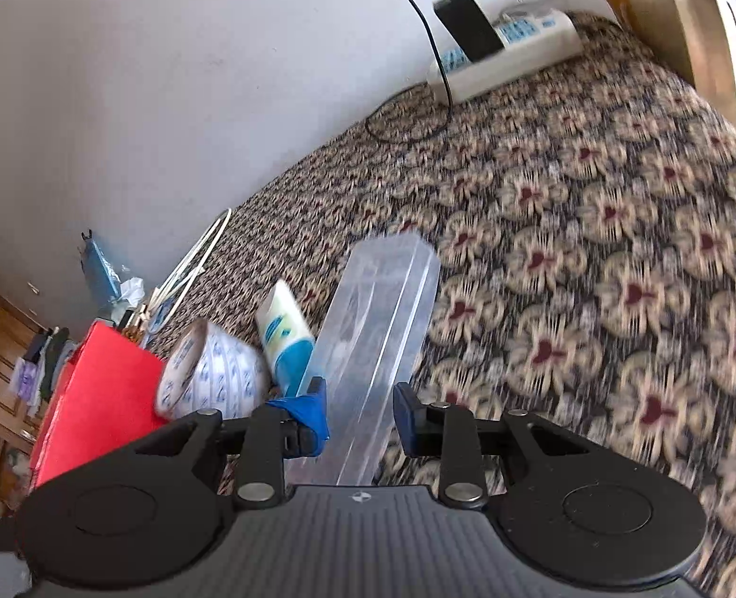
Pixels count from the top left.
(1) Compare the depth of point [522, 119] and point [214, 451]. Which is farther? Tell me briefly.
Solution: My answer is point [522, 119].
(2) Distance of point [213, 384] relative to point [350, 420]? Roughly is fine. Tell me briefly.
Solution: ~12 centimetres
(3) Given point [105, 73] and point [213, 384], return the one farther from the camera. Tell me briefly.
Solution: It's point [105, 73].
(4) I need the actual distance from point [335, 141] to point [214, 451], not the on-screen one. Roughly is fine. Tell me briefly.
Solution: Around 49 centimetres, point to point.
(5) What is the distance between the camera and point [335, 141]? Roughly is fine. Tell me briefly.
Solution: Close to 48 centimetres.
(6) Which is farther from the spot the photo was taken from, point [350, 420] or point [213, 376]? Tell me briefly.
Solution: The more distant is point [213, 376].
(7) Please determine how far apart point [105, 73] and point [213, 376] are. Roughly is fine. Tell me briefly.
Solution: About 62 centimetres, straight-line.
